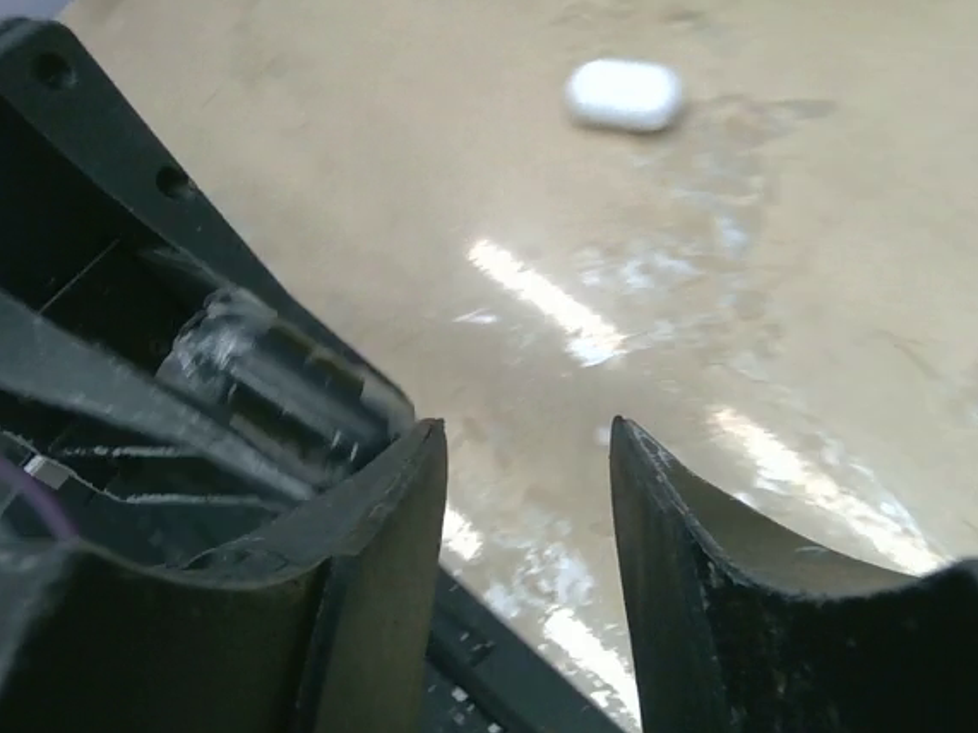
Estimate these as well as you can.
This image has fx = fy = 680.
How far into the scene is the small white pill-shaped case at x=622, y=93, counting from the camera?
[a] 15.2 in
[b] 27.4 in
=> [a]
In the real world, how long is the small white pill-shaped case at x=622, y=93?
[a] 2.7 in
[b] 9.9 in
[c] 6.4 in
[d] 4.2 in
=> [a]
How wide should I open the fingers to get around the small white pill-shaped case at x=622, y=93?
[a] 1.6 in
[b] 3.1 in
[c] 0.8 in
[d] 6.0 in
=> [a]
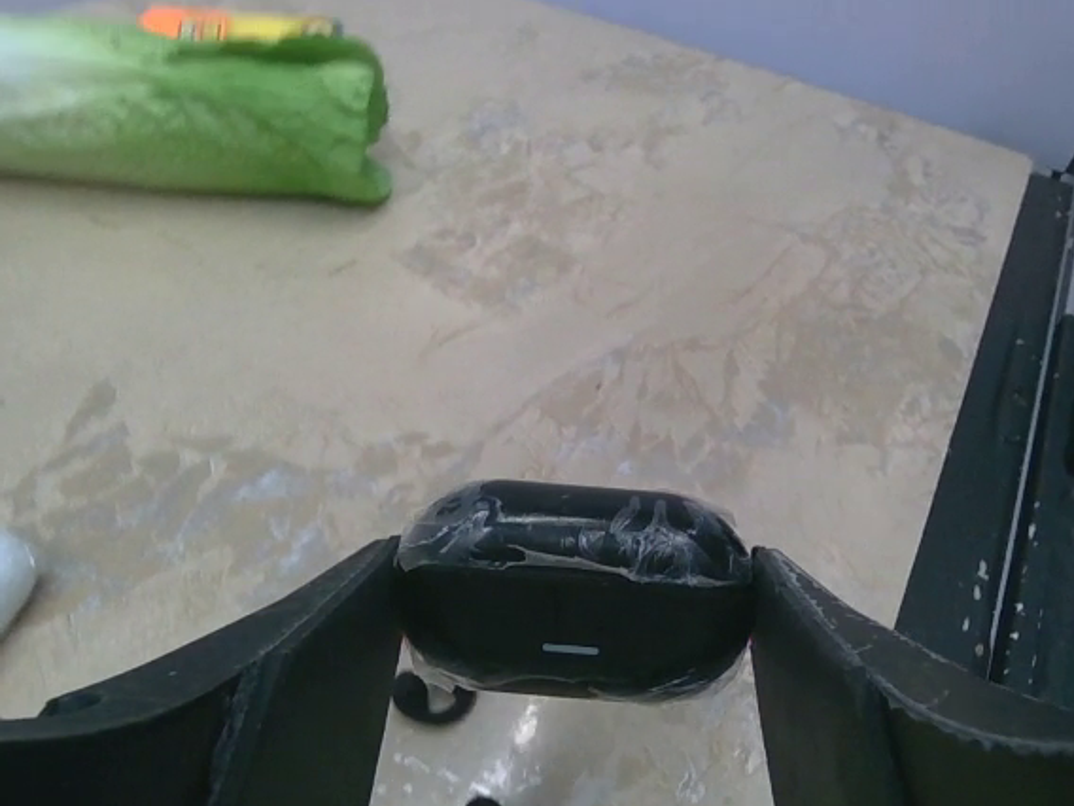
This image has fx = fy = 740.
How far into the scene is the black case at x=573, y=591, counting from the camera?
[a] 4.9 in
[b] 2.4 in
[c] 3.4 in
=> [a]
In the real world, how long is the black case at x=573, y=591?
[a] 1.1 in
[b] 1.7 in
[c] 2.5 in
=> [c]
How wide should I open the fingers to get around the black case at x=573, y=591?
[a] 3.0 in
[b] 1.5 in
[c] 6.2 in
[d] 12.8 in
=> [b]
